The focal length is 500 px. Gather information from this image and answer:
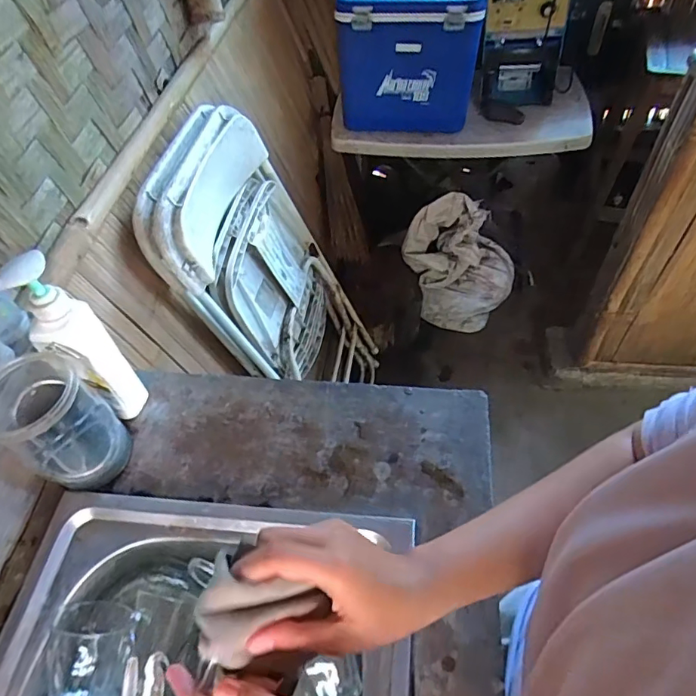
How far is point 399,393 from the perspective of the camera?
2.063ft

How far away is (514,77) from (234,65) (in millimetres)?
834

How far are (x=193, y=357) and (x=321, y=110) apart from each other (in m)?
1.12

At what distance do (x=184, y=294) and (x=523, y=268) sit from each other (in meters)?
1.35

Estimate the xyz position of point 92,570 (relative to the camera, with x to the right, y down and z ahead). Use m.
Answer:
(-0.273, 0.237, 0.543)

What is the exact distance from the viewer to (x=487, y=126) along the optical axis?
4.702 ft

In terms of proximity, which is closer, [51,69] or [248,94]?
[51,69]

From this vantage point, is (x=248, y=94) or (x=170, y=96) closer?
(x=170, y=96)

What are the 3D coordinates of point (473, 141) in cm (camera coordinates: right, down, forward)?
(35.0, -57.7, 139.0)

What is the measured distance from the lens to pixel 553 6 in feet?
4.20

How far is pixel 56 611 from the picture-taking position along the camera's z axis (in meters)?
0.52

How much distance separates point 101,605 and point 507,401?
1249 mm

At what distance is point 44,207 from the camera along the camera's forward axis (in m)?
0.71

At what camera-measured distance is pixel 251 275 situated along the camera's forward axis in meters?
1.02

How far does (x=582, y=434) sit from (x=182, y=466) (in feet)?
4.09

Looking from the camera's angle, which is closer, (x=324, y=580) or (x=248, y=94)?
(x=324, y=580)

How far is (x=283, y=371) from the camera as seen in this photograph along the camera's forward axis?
1.11m

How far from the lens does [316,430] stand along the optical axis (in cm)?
61.0

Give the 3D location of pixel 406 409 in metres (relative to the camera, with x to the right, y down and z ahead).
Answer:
(0.071, 0.075, 0.617)

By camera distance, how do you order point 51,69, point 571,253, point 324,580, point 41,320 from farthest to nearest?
point 571,253 > point 51,69 > point 41,320 > point 324,580

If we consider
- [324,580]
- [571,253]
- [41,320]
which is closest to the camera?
[324,580]

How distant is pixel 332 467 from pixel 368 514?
0.224ft

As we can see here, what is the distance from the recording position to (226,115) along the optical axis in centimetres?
99.6
